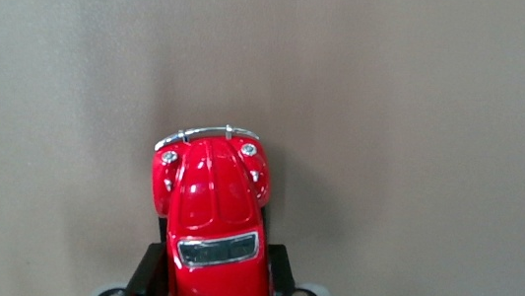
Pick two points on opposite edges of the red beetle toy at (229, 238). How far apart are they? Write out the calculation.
True size ≈ 3.4 cm
Edge pixels: (166, 241), (265, 237)
Apparent size = √((265 − 166)² + (241 − 237)²) = 99 px
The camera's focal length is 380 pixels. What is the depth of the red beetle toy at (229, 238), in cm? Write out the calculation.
Depth = focal length × true size / apparent size = 380 × 3.4 / 99 = 13.1 cm
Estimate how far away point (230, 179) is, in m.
0.13
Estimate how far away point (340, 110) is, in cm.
16.8
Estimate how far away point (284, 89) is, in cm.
16.4
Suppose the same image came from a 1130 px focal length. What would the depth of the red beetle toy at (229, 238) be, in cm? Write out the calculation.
Depth = focal length × true size / apparent size = 1130 × 3.4 / 99 = 38.8 cm
